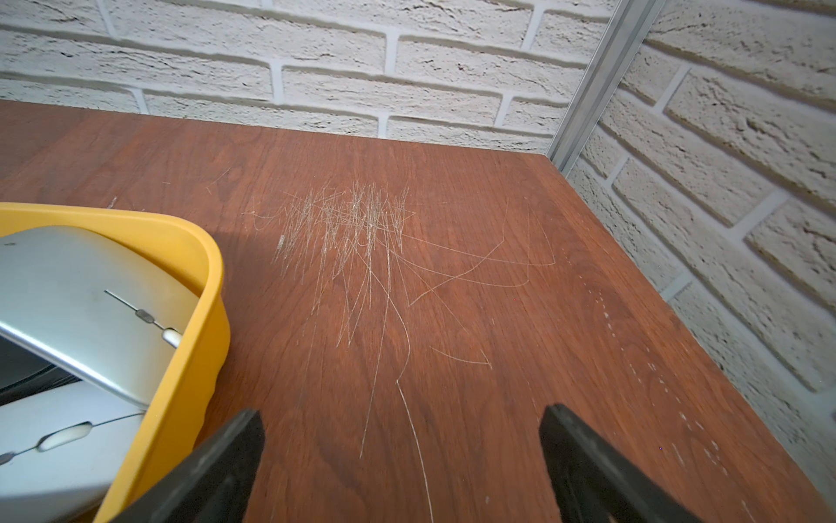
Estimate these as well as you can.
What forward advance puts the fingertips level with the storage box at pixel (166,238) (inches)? 3.4 in
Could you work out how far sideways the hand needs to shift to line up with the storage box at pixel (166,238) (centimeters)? left by 13.2 cm
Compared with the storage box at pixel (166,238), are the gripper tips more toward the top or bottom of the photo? bottom
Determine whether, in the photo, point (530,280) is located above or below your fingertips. above
